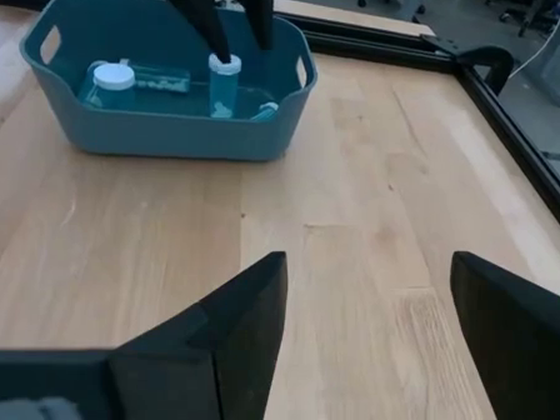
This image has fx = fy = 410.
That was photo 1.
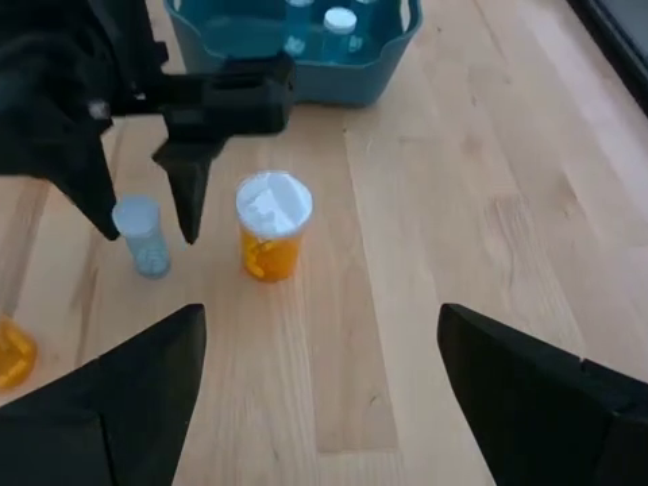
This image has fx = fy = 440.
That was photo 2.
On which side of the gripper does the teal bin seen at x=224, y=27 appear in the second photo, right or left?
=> Left.
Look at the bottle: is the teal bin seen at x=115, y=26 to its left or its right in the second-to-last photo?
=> Left.
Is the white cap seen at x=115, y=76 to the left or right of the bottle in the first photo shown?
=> Left.
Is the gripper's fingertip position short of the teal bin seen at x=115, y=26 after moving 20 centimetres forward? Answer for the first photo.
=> Yep.
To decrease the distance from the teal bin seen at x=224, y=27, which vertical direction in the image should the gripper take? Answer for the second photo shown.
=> Up.
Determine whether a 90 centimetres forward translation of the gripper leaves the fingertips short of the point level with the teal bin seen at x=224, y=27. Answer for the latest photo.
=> Nope.
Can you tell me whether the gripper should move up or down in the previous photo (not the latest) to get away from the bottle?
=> Down.
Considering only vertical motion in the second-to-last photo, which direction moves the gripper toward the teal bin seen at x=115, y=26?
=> Up.
